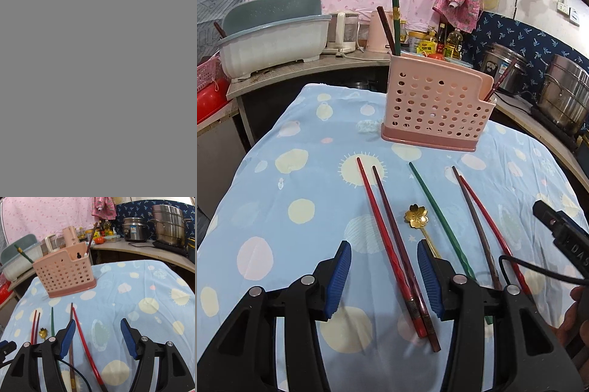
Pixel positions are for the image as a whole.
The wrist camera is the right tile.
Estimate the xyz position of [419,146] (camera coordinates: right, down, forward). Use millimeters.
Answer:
(46, -85, 306)

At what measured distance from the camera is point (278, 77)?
0.365 meters

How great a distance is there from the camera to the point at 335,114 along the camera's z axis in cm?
32.9

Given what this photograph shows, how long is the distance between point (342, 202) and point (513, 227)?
237 mm

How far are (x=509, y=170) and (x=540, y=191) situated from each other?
0.277 ft

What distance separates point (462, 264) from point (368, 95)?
39.4 cm

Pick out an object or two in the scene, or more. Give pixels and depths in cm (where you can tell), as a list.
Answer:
- pink perforated utensil holder (436, 105): 25.8 cm
- kettle (344, 30)
- dark brown chopstick (398, 241): 19.0 cm
- green chopstick (440, 216): 21.8 cm
- blue spotted tablecloth (286, 187): 20.9 cm
- gold flower spoon (417, 218): 20.7 cm

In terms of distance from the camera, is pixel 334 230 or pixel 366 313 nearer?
pixel 366 313

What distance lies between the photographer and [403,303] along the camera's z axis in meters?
0.151

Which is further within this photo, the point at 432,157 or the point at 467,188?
the point at 432,157

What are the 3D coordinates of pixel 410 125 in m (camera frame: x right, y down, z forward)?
(0.029, -0.114, 0.286)

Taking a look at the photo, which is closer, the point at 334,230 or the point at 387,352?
the point at 387,352

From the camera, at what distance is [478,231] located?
0.701 feet

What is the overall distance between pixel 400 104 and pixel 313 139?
151mm

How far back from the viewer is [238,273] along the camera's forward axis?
0.422 ft

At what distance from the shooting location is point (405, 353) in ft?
0.390

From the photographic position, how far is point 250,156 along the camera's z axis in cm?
23.7

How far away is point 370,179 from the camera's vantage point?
0.796ft
